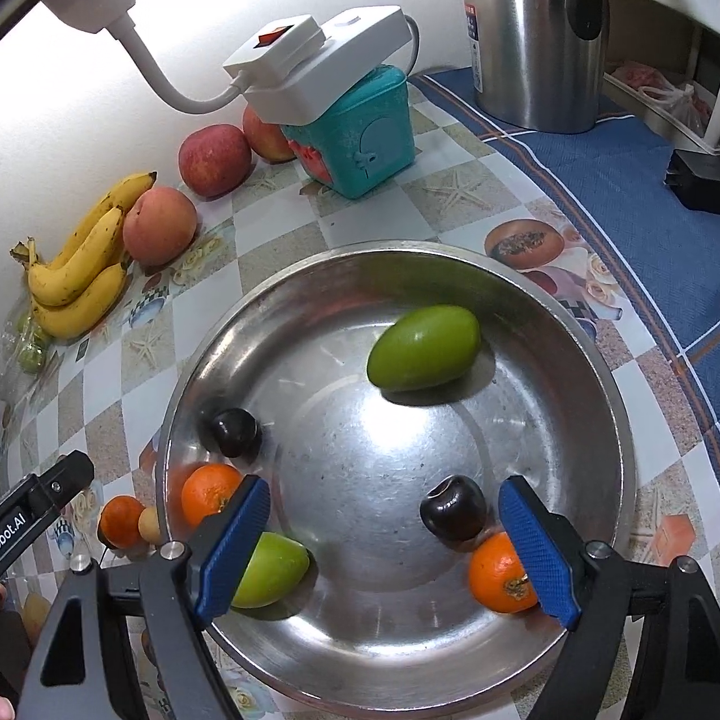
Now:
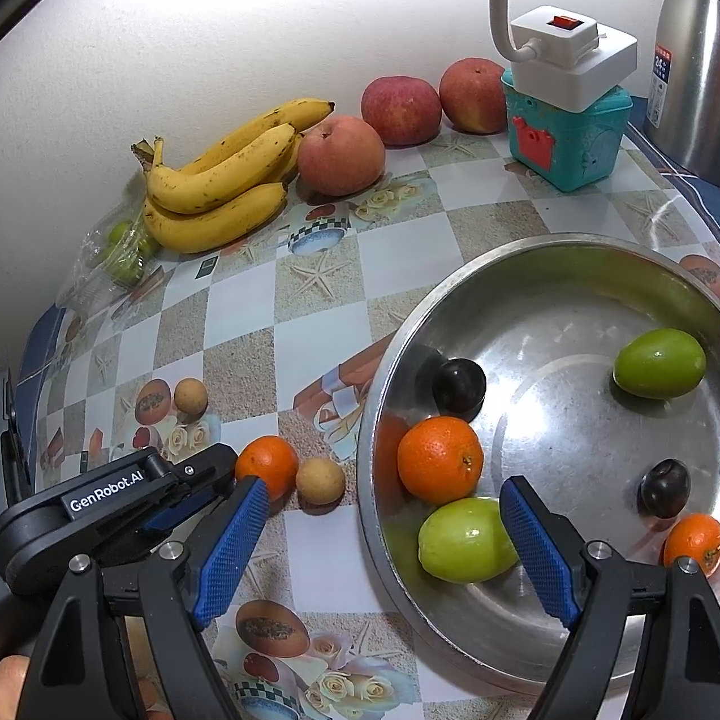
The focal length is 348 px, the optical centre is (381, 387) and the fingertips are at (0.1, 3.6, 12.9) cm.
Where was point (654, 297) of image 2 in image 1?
[431, 286]
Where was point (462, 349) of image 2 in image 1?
[240, 395]
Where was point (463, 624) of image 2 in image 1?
[265, 645]
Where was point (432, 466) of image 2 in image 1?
[198, 509]
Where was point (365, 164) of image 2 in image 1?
[169, 232]
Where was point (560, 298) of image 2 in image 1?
[331, 319]
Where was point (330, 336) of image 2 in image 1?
[155, 401]
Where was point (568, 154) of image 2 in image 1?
[337, 162]
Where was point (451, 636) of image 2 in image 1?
[253, 657]
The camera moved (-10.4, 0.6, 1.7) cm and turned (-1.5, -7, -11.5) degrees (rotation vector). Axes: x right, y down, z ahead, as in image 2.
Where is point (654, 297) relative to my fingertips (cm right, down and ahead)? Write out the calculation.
Same point in image 1: (431, 286)
Lens distortion: too large to triangulate
Depth ~ 15.1 cm
Right of the camera ~ 15.9 cm
Down from the camera ~ -5.3 cm
From the fingertips = (right, down, depth) - fingertips = (15.9, -5.3, 15.1) - (0.1, 3.6, 12.9) = (15.8, -8.9, 2.2) cm
Between the fingers? no
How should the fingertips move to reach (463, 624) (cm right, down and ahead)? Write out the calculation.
Same point in image 1: (265, 645)
Lens distortion: too large to triangulate
Depth ~ 12.9 cm
Right of the camera ~ 3.8 cm
Down from the camera ~ 10.8 cm
From the fingertips = (right, down, depth) - fingertips = (3.8, 10.8, 12.9) - (0.1, 3.6, 12.9) = (3.7, 7.2, 0.0) cm
Between the fingers? no
